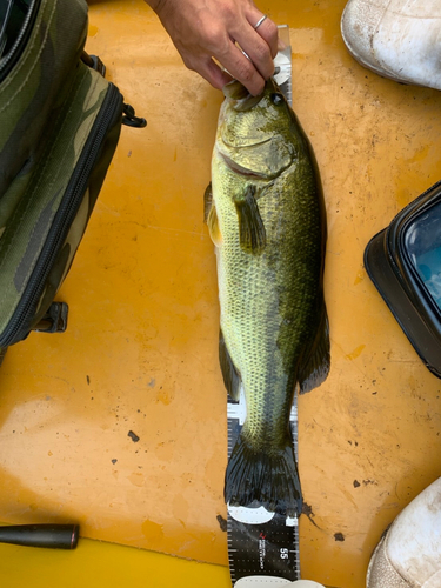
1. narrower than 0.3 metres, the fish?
Yes
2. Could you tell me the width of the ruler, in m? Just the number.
0.072
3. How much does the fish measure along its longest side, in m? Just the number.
0.445
